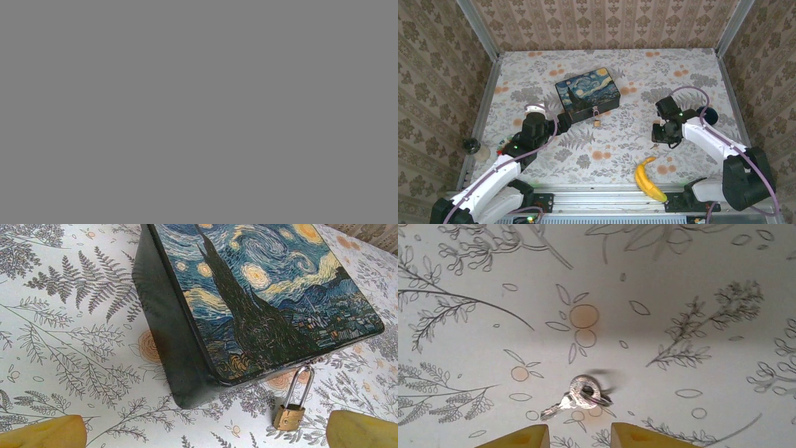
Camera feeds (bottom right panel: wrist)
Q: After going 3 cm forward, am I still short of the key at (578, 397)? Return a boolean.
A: True
